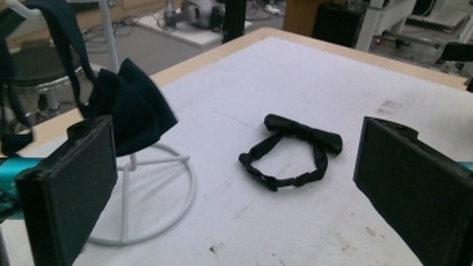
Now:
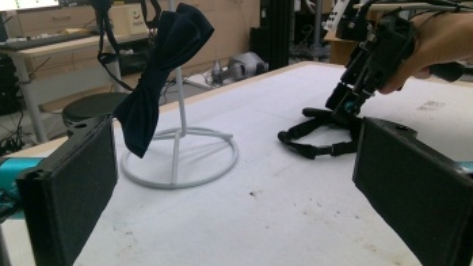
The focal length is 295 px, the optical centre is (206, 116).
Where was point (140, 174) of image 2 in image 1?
hidden
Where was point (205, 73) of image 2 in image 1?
[157, 15]
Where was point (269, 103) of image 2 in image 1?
[228, 100]
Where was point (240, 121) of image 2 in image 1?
[197, 129]
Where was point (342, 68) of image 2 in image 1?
[304, 44]
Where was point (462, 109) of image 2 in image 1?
[416, 112]
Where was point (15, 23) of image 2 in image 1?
out of view
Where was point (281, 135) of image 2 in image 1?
[242, 158]
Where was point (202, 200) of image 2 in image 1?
[157, 262]
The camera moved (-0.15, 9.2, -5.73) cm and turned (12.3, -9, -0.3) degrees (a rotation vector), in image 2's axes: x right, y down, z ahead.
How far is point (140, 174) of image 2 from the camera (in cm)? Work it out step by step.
In image 1: hidden, so can't triangulate
Depth: about 31.9 cm
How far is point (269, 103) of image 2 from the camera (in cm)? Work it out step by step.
In image 1: (228, 100)
Lens distortion: small
Without the rotation = (228, 100) rotated by (-12.3, 9, 0.3) degrees = (276, 165)
Parallax in y = 165 - 103 = 62 px
Pixels from centre = 165 - 116 = 49 px
Depth = (focal length * move down - pixels from centre * move ahead) / parallax = (295 * 9.2 - 49 * (-5.73)) / 62 = (2714 - (-280.77)) / 62 = 2994.77 / 62 = 48.3 cm
